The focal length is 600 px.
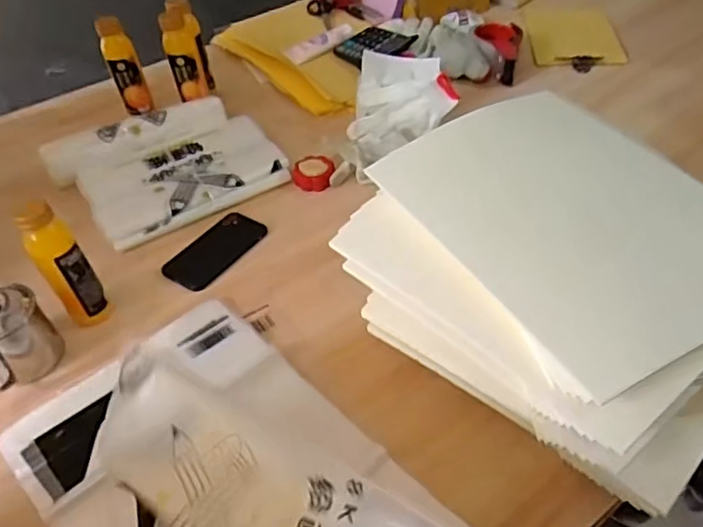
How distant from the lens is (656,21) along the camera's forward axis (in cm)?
115.6

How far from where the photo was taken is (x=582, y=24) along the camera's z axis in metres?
1.245

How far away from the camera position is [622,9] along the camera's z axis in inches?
49.27

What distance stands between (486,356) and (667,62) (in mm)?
844

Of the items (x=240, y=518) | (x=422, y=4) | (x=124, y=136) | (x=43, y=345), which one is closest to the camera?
(x=240, y=518)

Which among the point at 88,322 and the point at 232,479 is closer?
the point at 232,479

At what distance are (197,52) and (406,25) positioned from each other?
407mm

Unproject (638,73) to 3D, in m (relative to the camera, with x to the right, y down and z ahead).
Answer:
(0.540, -0.357, 1.121)

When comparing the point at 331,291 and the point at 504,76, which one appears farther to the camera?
the point at 504,76

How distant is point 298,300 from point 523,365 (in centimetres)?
37.4

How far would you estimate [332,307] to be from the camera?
0.771 metres

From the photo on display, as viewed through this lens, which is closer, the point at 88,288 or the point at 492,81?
the point at 88,288

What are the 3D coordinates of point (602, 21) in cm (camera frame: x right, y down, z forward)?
(52.2, -50.1, 125.0)

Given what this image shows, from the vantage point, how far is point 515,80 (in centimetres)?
115.0

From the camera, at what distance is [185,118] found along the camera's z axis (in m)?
1.031

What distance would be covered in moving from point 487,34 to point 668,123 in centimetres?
37.1

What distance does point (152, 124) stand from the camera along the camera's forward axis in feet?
3.316

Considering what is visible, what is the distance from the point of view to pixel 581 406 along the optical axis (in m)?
0.439

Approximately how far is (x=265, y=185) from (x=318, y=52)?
0.378 m

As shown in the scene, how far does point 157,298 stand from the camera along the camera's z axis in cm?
81.8

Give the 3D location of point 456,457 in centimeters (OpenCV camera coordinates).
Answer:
(11.7, 21.5, 65.2)

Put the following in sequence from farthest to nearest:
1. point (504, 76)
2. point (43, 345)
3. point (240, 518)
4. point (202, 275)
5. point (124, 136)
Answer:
point (504, 76) > point (124, 136) > point (202, 275) > point (43, 345) > point (240, 518)

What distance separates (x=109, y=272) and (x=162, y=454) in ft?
1.316
